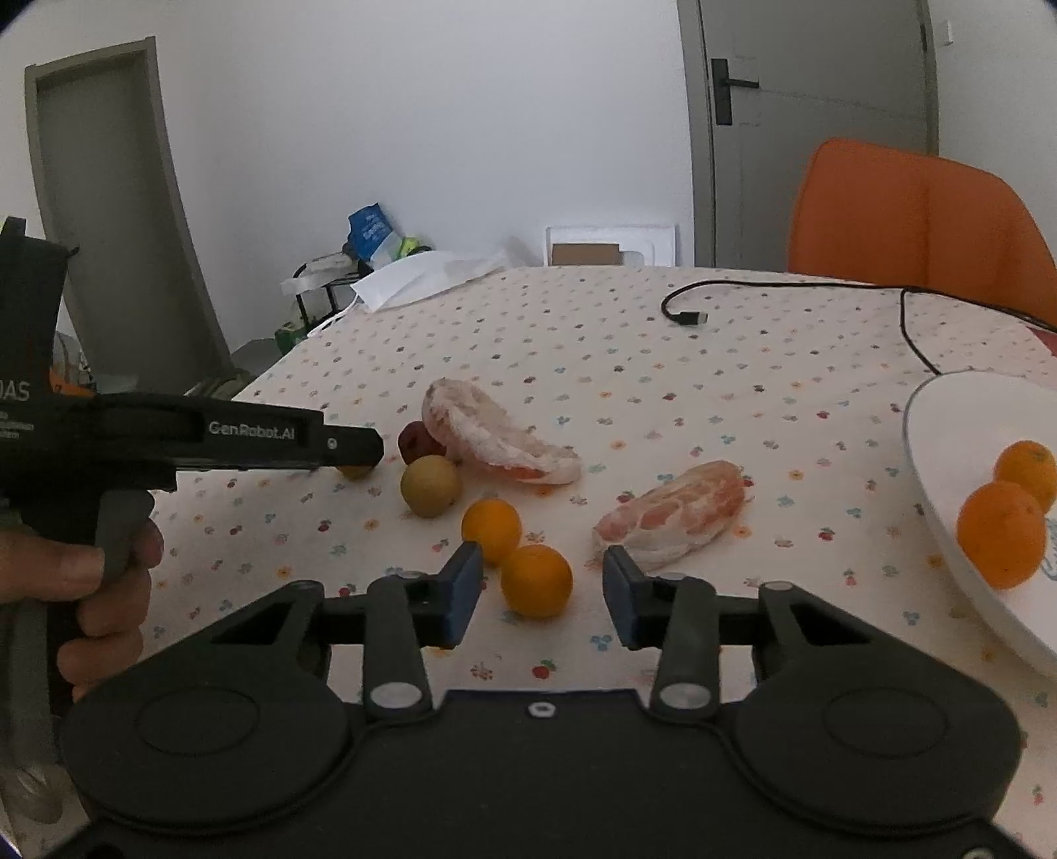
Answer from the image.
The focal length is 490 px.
Measured across, the brown fruit located at 431,484 comes to 0.03 metres.
The brown fruit located at 431,484 appears at a camera distance of 0.20 metres.
In this image, the depth of the white plate located at 959,419 is roughly 0.18 metres.
